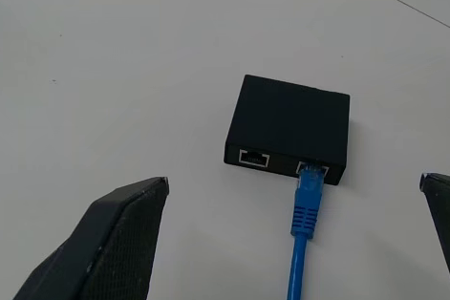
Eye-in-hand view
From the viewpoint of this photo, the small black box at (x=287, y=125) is 17 cm away.
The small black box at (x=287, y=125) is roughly 5 cm across.
